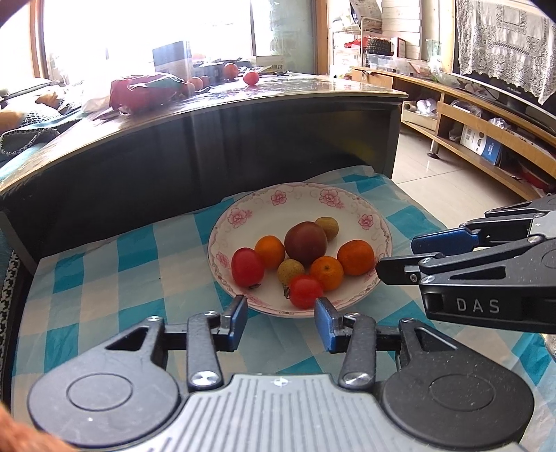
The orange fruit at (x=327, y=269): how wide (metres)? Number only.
0.030
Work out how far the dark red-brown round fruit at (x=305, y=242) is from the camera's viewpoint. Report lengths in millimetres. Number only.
229
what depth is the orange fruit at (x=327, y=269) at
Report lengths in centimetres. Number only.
21.3
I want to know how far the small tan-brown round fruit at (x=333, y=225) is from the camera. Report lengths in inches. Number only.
10.3
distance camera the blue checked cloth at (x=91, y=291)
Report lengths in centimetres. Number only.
23.5
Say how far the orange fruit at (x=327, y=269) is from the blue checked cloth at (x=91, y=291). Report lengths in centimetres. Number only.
25.9
